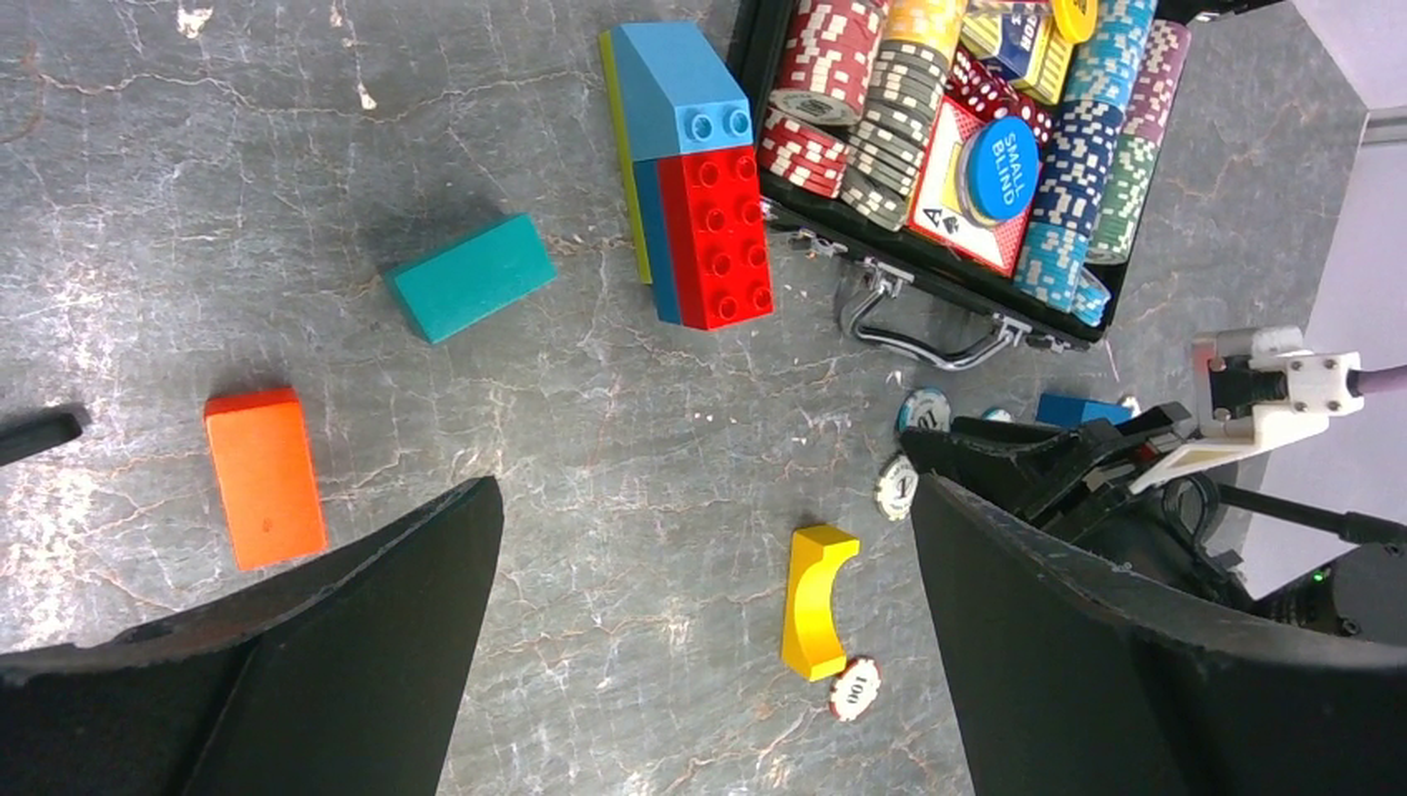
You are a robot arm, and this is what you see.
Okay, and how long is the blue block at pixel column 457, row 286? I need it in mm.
About 52 mm

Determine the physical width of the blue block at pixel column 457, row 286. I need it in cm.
About 2.5 cm

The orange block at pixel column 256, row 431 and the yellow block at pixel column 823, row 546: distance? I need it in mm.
About 251 mm

